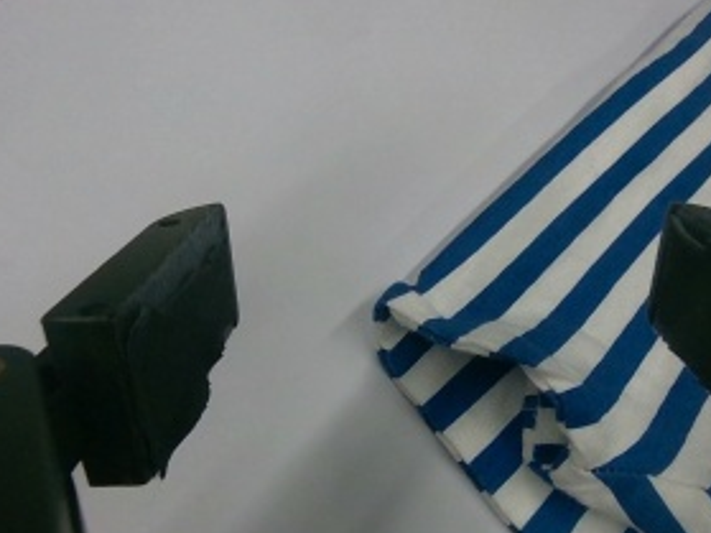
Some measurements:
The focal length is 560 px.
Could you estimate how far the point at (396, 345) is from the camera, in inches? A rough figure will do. 6 in
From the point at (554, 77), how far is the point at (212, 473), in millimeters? 181 mm
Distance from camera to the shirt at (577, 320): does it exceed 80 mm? Yes
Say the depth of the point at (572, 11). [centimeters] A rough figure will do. 23 cm
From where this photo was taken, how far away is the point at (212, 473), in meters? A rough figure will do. 0.14 m
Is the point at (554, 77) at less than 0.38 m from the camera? Yes
